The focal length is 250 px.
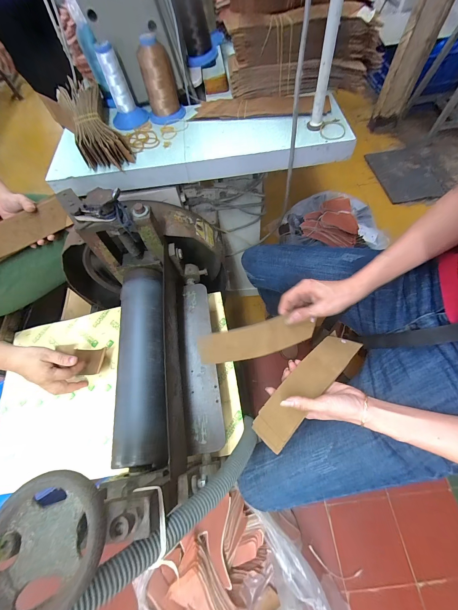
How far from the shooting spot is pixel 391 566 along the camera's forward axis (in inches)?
28.32

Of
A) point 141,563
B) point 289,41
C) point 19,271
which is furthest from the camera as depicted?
point 19,271

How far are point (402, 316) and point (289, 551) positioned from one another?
64.3 centimetres

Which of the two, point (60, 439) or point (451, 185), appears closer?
point (60, 439)

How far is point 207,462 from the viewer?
375 millimetres

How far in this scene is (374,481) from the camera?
0.369m

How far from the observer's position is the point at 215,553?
604mm

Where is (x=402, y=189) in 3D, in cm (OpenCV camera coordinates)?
(94.4, -62.5, 135.4)

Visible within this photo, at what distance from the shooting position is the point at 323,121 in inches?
17.05

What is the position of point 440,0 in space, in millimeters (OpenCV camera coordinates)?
(908, -1307, 1071)

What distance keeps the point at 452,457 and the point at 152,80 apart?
706 millimetres

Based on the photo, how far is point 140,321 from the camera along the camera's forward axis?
39.6 centimetres

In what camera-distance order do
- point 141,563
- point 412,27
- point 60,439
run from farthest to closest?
point 412,27
point 60,439
point 141,563

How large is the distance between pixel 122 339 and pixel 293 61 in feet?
1.839

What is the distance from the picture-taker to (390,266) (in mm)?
384

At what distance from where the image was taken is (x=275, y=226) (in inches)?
43.60

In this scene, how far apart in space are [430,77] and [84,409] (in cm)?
221.8

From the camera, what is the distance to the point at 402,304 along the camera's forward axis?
422mm

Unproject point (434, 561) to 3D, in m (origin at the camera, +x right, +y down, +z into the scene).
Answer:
(0.589, 0.735, 0.715)

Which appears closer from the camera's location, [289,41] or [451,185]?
[289,41]

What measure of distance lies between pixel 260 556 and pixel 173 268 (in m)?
0.747

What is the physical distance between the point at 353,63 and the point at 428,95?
5.323ft

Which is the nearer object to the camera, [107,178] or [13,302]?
[107,178]
